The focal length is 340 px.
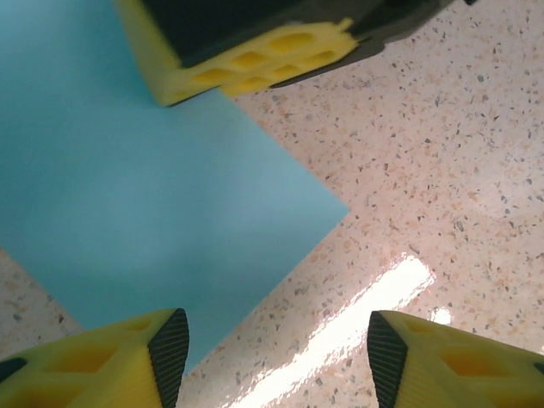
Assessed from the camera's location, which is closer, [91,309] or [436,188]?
[91,309]

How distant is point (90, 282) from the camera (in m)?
0.131

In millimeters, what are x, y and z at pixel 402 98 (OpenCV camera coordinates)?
(63, -51, 162)

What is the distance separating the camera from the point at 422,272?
15.4 centimetres

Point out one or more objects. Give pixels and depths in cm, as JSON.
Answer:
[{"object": "sheet", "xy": [151, 194], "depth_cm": 13.6}]

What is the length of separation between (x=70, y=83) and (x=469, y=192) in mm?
187

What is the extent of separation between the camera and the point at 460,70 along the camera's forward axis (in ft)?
0.553

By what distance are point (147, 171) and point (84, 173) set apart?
0.025m

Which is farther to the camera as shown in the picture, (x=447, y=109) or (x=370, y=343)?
(x=447, y=109)

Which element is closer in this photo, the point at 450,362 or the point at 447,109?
the point at 450,362

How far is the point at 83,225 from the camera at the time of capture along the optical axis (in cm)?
13.3

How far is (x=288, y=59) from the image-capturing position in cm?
9.0

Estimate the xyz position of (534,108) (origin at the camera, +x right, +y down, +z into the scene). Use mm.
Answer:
(138, -50, 173)

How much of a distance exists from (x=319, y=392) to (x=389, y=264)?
0.206 ft

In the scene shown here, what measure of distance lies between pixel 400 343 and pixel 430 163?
0.112 meters

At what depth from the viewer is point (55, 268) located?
0.428 ft

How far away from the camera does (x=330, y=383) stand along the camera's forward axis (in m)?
0.142

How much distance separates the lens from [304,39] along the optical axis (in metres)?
0.078
